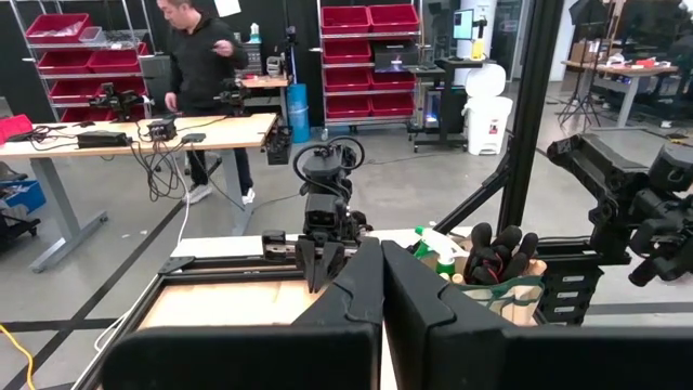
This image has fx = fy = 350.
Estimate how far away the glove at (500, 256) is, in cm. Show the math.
Actual span: about 7.9 cm
Opposite edges: (471, 251), (528, 262)
Span in the image = sqrt((528 - 471)^2 + (262 - 251)^2) = 58 px
Depth = focal length * actual span / span in the image = 350 * 7.9 / 58 = 47.7 cm
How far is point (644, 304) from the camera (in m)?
1.821
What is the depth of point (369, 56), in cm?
427.5
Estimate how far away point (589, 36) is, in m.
4.662
